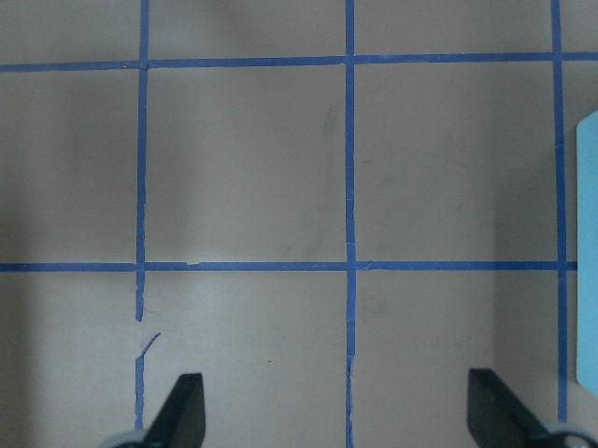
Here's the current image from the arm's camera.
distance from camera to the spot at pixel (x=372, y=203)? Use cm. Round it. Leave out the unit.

50

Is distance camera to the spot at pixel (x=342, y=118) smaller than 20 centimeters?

no

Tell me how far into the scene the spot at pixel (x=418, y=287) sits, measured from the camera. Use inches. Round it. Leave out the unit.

20

